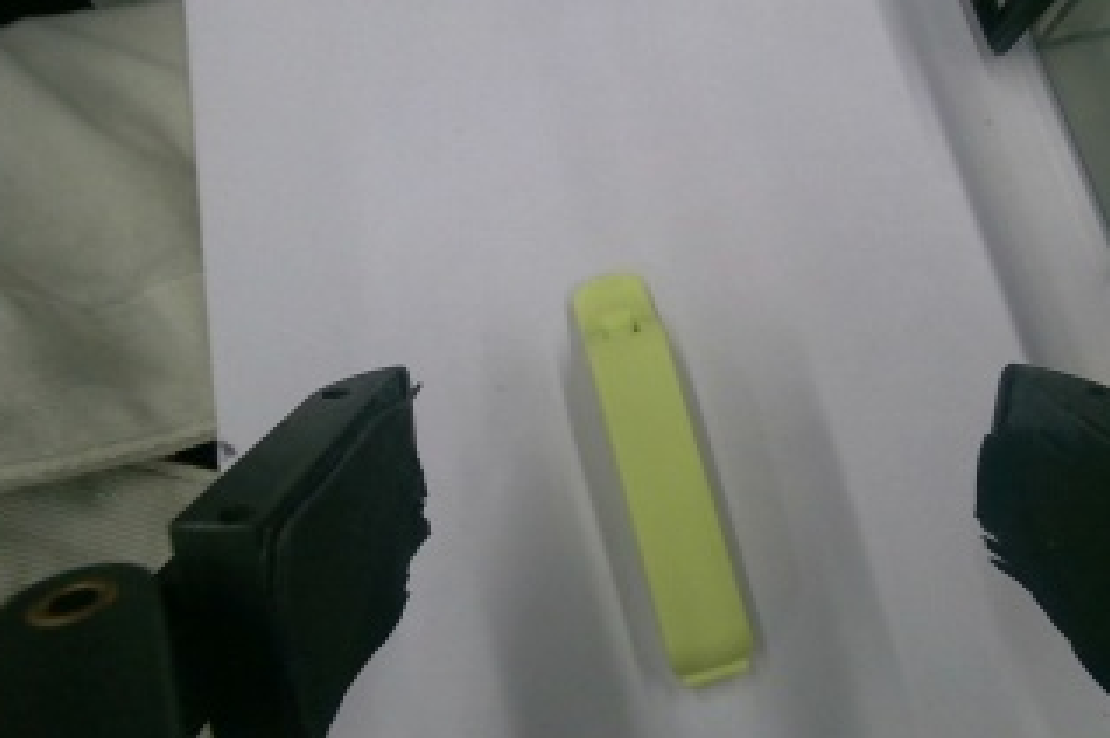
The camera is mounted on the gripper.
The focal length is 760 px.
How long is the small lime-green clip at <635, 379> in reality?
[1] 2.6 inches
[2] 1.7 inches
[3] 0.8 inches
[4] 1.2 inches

1

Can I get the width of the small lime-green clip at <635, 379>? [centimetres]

1.3 centimetres

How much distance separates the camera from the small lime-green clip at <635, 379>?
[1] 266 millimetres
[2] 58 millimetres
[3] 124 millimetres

3

